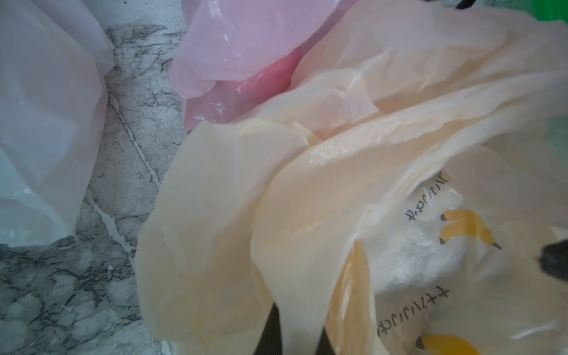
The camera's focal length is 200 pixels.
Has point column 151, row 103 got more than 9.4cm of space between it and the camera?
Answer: yep
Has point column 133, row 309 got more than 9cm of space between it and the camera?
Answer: yep
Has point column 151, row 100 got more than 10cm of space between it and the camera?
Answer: yep
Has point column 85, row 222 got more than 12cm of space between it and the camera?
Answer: yep
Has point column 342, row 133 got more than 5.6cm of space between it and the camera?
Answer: yep
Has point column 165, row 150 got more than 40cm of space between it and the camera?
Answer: nope
